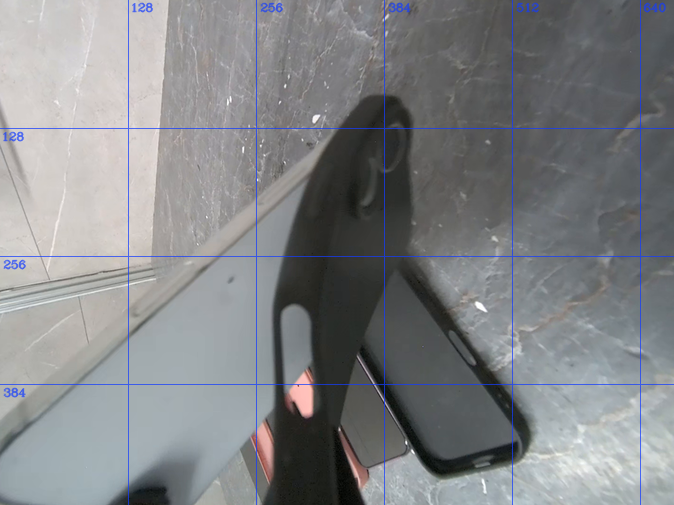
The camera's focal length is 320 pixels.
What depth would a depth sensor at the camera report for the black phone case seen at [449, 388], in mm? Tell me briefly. Roughly 187 mm from the viewpoint.
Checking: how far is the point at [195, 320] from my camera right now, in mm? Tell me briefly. About 78 mm.
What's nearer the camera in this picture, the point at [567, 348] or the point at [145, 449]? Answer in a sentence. The point at [145, 449] is closer to the camera.
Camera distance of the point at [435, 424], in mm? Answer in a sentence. It's 199 mm away.
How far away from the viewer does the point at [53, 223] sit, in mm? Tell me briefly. Somewhere near 617 mm.
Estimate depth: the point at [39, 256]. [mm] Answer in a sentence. I'd estimate 663 mm.
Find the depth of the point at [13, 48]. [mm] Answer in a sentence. Its depth is about 386 mm.
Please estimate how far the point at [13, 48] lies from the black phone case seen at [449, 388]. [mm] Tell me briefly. Just about 616 mm.
